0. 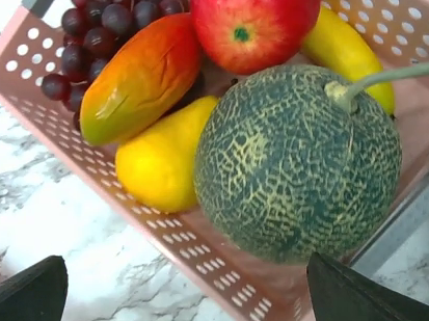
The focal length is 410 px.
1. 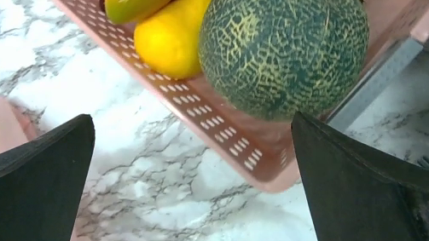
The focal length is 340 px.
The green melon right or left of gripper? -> right
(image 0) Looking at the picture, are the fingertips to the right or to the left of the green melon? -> left
